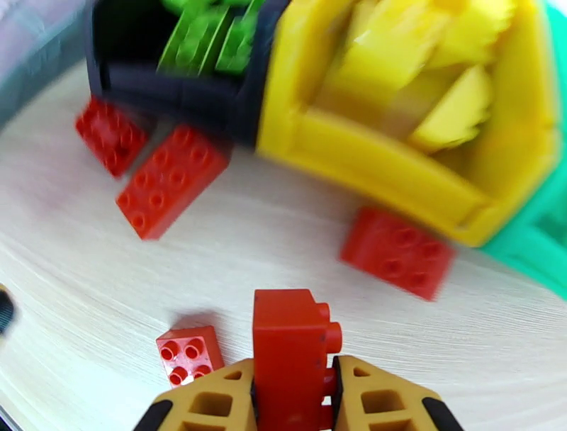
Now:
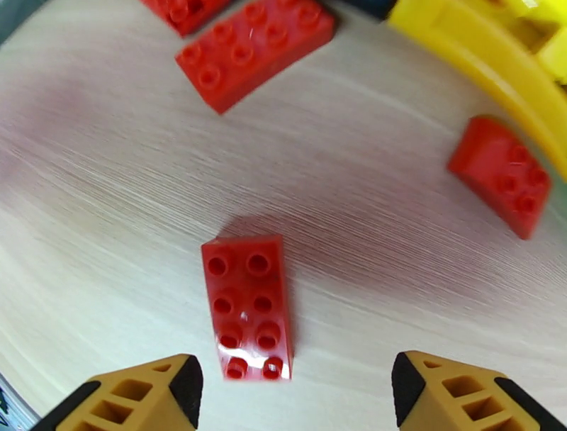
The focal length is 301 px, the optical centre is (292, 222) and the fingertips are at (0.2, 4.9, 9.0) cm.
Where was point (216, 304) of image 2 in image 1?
[171, 379]
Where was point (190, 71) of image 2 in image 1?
[126, 214]
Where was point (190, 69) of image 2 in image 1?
[125, 213]
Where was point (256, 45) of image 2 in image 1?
[166, 190]
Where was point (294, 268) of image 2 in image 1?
[225, 348]
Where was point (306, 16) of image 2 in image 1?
[199, 158]
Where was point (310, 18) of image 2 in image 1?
[202, 159]
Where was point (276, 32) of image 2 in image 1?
[177, 177]
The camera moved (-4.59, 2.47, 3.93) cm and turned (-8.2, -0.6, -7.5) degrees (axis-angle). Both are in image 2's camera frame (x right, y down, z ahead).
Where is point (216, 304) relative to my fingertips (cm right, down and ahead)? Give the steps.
In image 1: (171, 379)
Lens distortion: too large to triangulate
Depth by eye ≈ 11.5 cm
Right of the camera ≈ -3.1 cm
Down from the camera ≈ 3.3 cm
Offset = (right, down, depth) - fingertips = (-3.1, 3.3, 11.5) - (0.2, 4.9, 9.0) = (-3.3, -1.6, 2.5) cm
If I closed now, would that point be between the fingertips? no
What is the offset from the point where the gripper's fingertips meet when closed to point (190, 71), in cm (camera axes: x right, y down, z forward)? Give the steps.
In image 1: (126, 214)
Lens distortion: too large to triangulate
Depth by eye ≈ 10.7 cm
Right of the camera ≈ -4.3 cm
Down from the camera ≈ -6.3 cm
Offset = (right, down, depth) - fingertips = (-4.3, -6.3, 10.7) - (0.2, 4.9, 9.0) = (-4.5, -11.2, 1.7) cm
If I closed now, would that point be between the fingertips? no
